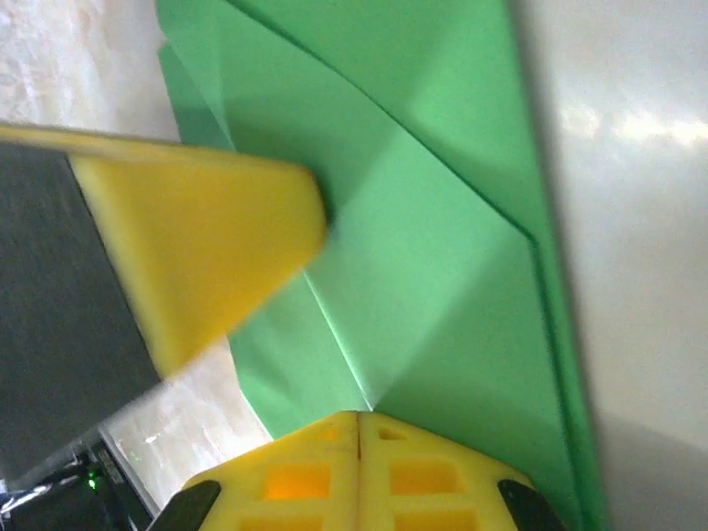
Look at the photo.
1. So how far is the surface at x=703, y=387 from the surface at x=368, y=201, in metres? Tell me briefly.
That's roughly 0.053 m.
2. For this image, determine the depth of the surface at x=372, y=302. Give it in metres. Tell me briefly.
Roughly 0.083 m from the viewpoint.
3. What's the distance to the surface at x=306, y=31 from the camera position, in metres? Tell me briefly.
About 0.076 m from the camera.
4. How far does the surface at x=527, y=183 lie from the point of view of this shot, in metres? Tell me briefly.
Depth: 0.056 m.
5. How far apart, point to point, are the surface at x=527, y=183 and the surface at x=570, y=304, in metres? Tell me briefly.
Roughly 0.017 m.
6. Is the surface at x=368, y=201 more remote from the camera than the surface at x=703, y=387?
Yes.
